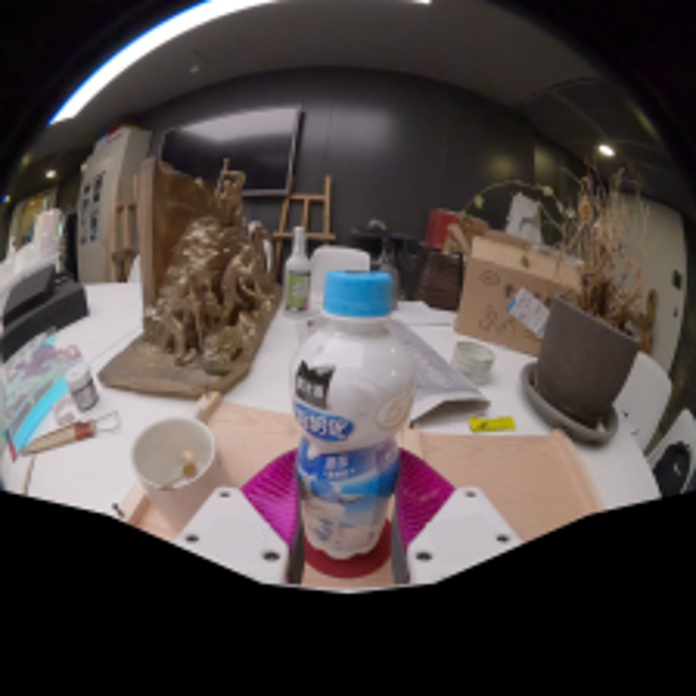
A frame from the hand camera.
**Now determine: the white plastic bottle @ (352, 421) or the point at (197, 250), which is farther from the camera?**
The point at (197, 250)

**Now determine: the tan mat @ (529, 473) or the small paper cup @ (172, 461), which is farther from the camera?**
The tan mat

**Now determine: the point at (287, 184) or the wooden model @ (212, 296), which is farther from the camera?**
The point at (287, 184)

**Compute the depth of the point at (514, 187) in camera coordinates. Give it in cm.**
191.0 centimeters

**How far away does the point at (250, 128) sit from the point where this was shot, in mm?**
1647 millimeters

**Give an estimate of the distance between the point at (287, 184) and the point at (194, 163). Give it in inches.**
39.8 inches

